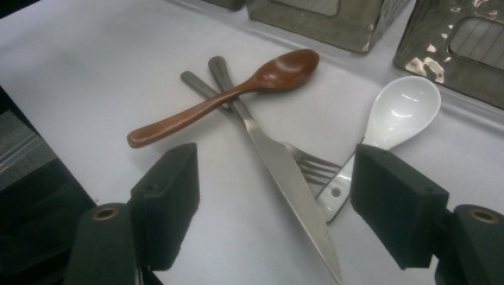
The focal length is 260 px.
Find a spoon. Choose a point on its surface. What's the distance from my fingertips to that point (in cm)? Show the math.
Where the fingertips would meet: at (272, 157), depth ≈ 11.2 cm
Spoon: at (288, 70), depth ≈ 23.1 cm
Ahead = object depth - fingertip depth = 23.1 - 11.2 = 11.9 cm
Right of the fingertips ≈ 2.4 cm
Down from the fingertips ≈ -7.1 cm
Total distance = √(ahead² + right² + down²) = √(11.9² + 2.4² + (-7.1)²) = 14.1 cm
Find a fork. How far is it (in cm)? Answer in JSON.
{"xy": [319, 170], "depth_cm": 19.0}
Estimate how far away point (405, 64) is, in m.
0.226
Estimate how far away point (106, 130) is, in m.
0.243
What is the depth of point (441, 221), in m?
0.066
